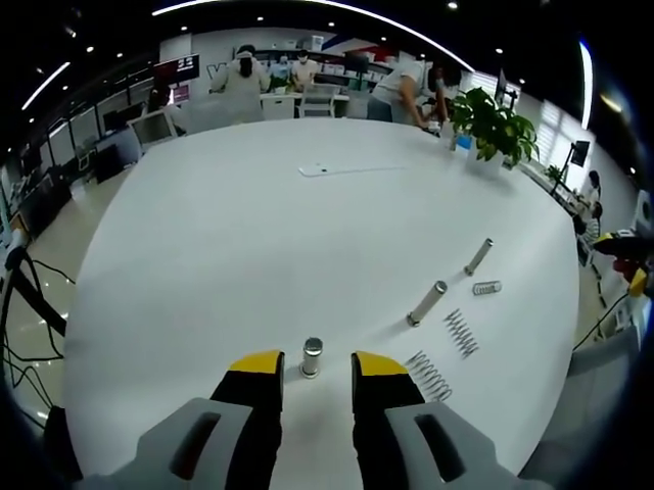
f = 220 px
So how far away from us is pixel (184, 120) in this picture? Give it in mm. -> 725 mm
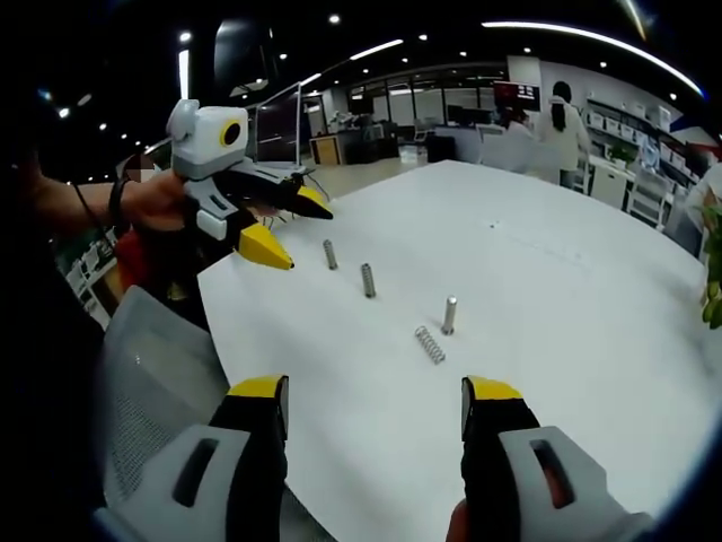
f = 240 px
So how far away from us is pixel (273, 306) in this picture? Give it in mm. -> 385 mm
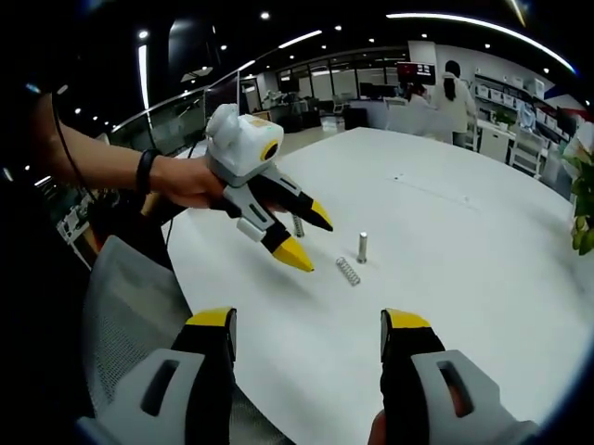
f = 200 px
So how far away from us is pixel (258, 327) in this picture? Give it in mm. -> 246 mm
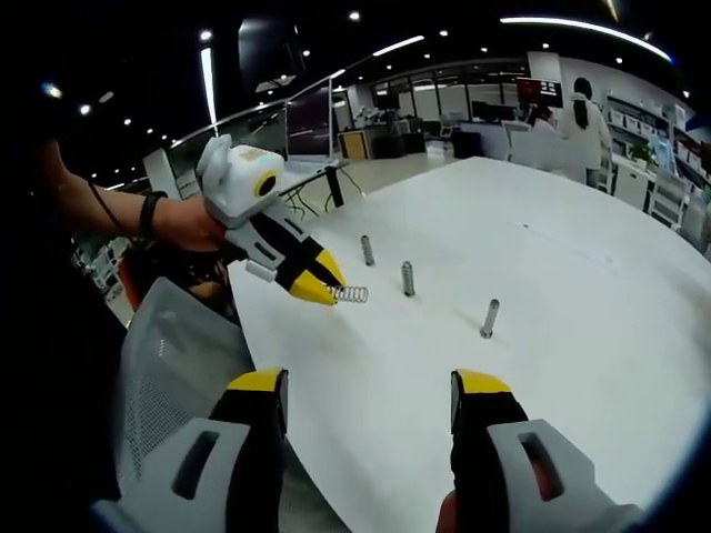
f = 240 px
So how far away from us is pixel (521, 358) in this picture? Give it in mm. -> 225 mm
